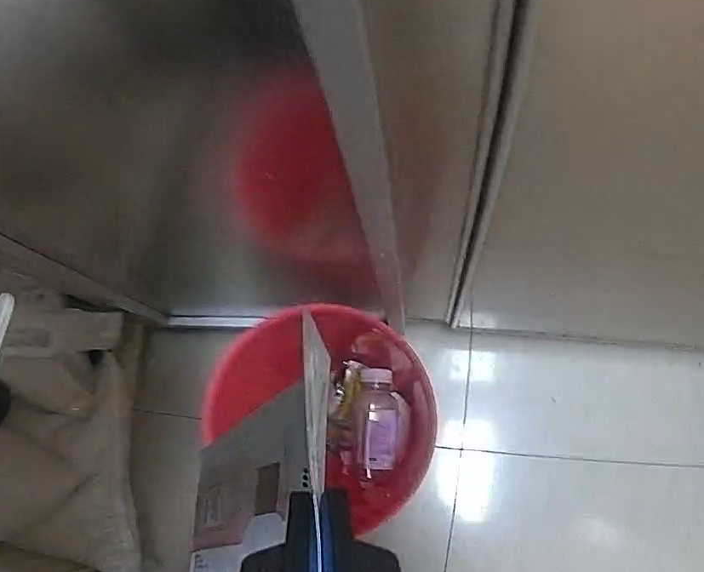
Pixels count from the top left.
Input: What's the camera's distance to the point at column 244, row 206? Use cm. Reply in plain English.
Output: 33.3cm or so.
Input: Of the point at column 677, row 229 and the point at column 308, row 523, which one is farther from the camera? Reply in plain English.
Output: the point at column 677, row 229
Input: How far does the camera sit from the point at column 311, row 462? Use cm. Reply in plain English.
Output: The camera is 12.8cm from the point at column 311, row 462.
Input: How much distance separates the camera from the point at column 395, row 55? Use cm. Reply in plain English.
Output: Somewhere near 17.9cm.
